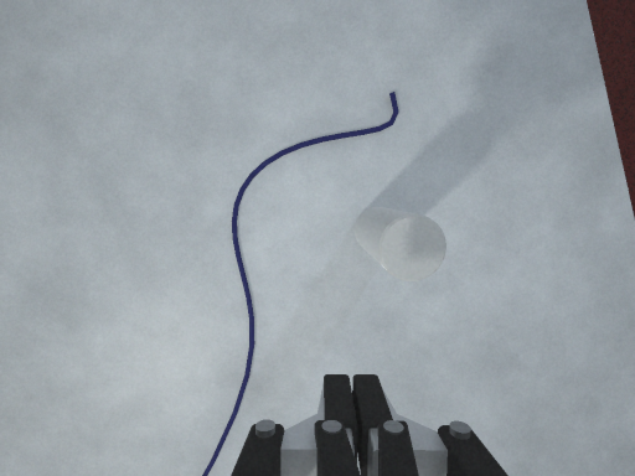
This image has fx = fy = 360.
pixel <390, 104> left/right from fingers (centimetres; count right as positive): 4
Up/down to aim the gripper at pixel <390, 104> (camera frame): up
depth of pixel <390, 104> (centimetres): 24
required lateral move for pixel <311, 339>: left
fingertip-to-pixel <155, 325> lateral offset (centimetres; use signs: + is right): -13
